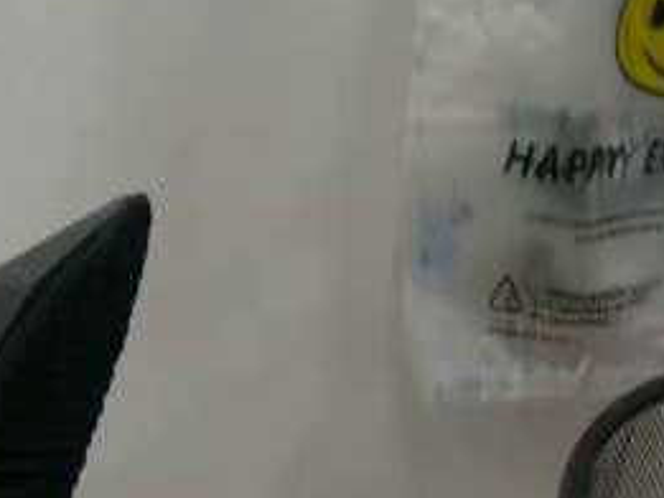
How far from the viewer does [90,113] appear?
1.638 ft

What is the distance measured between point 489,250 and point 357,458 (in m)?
0.176

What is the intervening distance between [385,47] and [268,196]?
10.1cm

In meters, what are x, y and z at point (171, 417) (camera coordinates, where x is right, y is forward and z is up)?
(-0.107, 0.573, -0.086)

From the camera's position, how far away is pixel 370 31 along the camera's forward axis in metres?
0.478

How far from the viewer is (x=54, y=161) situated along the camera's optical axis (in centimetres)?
51.0

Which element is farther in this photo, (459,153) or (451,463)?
(451,463)

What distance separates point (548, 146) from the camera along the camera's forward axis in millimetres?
450

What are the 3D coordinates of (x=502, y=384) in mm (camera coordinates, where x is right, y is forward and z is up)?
(103, 490, -61)

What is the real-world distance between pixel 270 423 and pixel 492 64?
9.74 inches

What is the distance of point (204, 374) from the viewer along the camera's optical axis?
1.838 ft

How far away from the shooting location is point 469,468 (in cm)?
58.5

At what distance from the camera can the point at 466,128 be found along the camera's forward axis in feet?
1.480

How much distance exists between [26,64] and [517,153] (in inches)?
11.21

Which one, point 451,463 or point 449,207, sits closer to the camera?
point 449,207

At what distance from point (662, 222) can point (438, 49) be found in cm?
15.5

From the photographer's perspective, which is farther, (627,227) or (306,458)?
(306,458)

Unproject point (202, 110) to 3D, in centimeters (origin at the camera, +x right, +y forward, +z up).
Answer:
(-7.6, 49.8, 6.2)

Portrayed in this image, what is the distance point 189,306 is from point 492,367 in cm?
19.7

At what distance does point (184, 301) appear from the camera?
0.541 m

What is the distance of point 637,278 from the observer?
0.470 metres
